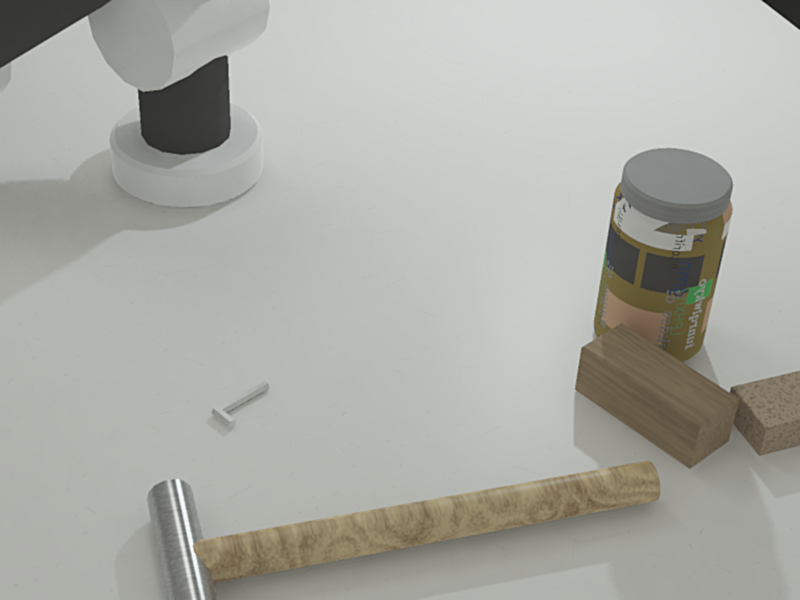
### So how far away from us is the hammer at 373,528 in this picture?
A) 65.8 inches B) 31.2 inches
B)

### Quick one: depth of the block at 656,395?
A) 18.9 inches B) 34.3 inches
B)

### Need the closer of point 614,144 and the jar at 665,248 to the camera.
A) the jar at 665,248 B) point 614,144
A)

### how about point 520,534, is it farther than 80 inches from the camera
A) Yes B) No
B)

